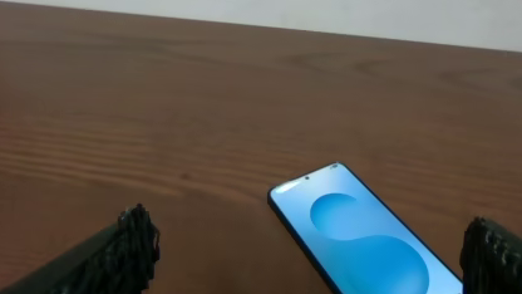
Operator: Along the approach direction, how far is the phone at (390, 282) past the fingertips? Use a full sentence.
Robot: The remaining forward travel before the fingers are even with the phone at (390, 282) is 11 centimeters.
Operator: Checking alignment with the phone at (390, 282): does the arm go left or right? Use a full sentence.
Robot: To grasp the phone at (390, 282), the jaws have to slide right.
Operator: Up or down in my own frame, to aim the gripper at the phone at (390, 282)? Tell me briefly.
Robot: You'd move down.
